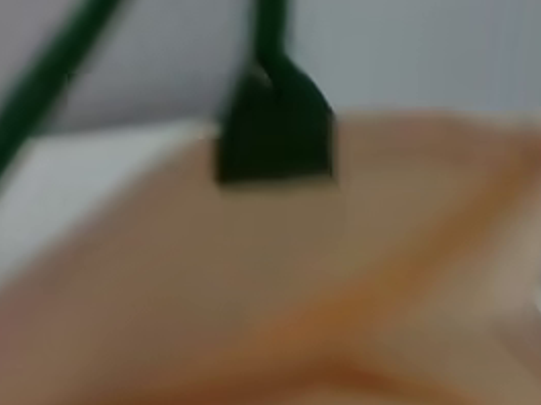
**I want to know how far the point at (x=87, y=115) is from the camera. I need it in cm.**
Approx. 96.2 centimetres.

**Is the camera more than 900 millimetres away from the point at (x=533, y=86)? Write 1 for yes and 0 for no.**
0

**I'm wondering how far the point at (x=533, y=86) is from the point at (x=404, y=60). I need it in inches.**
Approx. 5.6 inches.

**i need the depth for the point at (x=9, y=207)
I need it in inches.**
Approx. 32.7 inches.

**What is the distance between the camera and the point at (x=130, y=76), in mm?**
Approx. 965 millimetres.

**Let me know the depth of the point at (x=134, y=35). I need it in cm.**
Approx. 95.3 centimetres.

